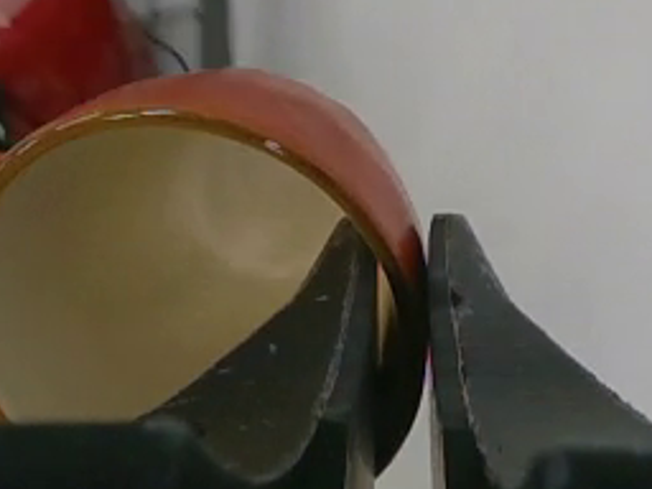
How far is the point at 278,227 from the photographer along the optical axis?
0.173 metres

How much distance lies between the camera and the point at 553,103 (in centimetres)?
41.9

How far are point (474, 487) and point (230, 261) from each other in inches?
5.31

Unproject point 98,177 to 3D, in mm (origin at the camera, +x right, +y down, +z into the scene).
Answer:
(-34, -11, 154)

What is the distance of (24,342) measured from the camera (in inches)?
5.94

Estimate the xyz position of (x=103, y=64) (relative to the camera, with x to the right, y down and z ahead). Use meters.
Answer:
(-0.085, -0.070, 0.389)

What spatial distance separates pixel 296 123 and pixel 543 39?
0.323m

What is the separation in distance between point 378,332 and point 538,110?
1.098ft

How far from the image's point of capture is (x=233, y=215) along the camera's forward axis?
0.173 meters

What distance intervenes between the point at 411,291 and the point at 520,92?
327 millimetres

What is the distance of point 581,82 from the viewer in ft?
1.374

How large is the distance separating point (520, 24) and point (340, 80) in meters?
0.086

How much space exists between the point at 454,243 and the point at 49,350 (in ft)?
0.207

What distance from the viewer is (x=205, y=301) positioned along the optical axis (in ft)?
0.565

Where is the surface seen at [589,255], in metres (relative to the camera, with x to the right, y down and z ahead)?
(0.104, 0.004, 0.389)

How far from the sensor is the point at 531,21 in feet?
1.435

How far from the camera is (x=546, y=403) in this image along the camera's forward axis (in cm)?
8.4

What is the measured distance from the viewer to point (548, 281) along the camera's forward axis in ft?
1.279
